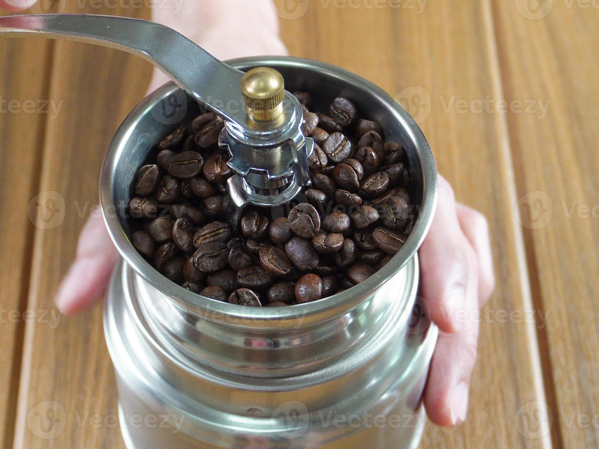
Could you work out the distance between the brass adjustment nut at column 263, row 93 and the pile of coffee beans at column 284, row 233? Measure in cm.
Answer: 4.5 cm
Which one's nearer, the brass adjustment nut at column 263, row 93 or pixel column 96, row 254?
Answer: the brass adjustment nut at column 263, row 93
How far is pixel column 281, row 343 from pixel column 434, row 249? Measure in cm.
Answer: 9.0 cm
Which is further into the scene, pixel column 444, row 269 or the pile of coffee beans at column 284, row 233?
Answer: pixel column 444, row 269
